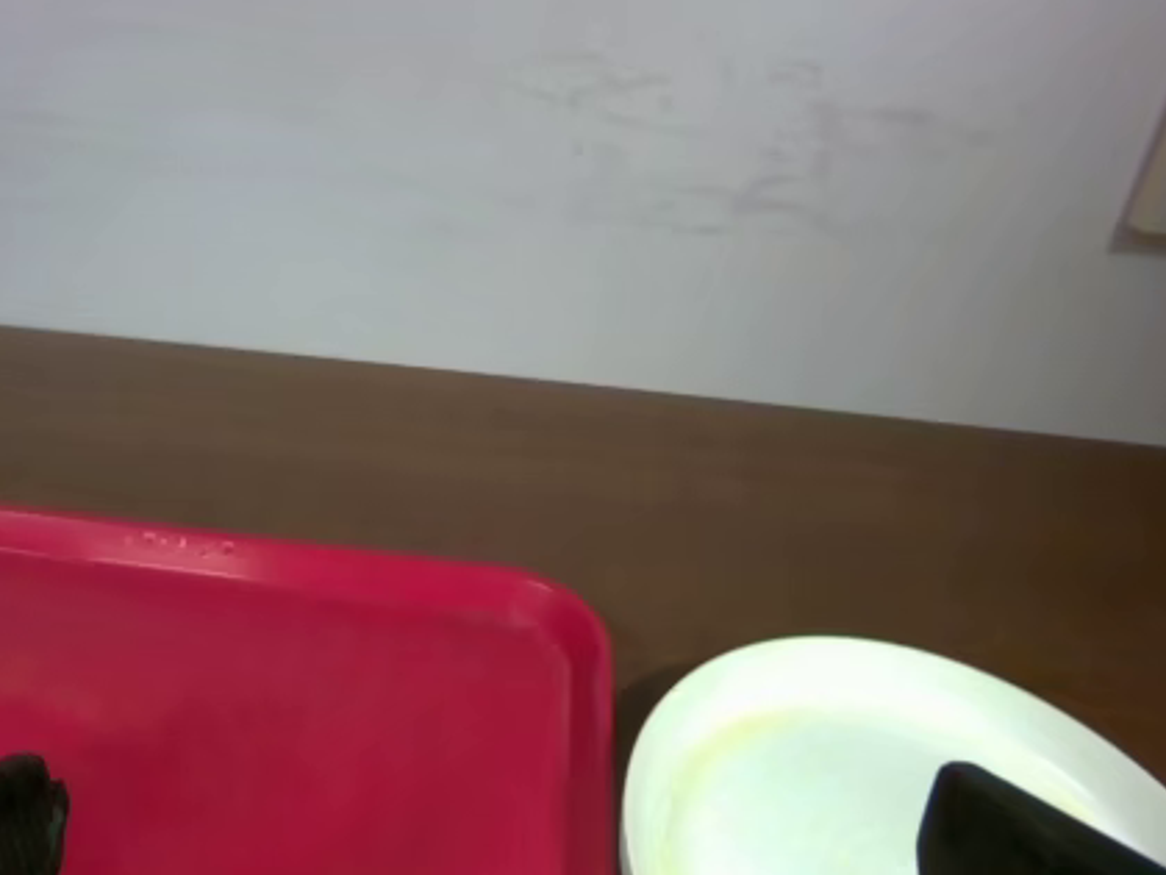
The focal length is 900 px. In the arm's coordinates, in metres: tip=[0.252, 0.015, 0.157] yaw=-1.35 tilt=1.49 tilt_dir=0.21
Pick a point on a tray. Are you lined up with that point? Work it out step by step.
Tray: at (134, 729)
Going straight down, the gripper lands: below the image
Offset right in the image ≈ -0.116 m
Offset up in the image ≈ 0.169 m
Image right, in the arm's axes = (cos(yaw), sin(yaw)) = (cos(-1.35), sin(-1.35)) = (0.219, -0.976)
Image up, in the arm's axes = (-sin(yaw), cos(yaw)) = (0.976, 0.219)
Move = offset right · image right + offset up · image up = -0.116 · (0.219, -0.976) + 0.169 · (0.976, 0.219) = (0.140, 0.150) m
New position = tip + move = (0.252, 0.015) + (0.140, 0.150) = (0.392, 0.165) m
Distance to move = √(0.140² + 0.150²) = 0.205 m
Lined up (within 0.02 m)? 0.205 ≥ 0.02, so no
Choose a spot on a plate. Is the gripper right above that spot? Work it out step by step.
Plate: at (859, 795)
Going straight down, the gripper lands: below the image
Offset right in the image ≈ 0.140 m
Offset up in the image ≈ 0.153 m
Image right, in the arm's axes = (cos(yaw), sin(yaw)) = (cos(-1.35), sin(-1.35)) = (0.219, -0.976)
Image up, in the arm's axes = (-sin(yaw), cos(yaw)) = (0.976, 0.219)
Move = offset right · image right + offset up · image up = 0.140 · (0.219, -0.976) + 0.153 · (0.976, 0.219) = (0.180, -0.103) m
New position = tip + move = (0.252, 0.015) + (0.180, -0.103) = (0.432, -0.088) m
Distance to move = √(0.180² + (-0.103)²) = 0.207 m
Lined up (within 0.02 m)? 0.207 ≥ 0.02, so no
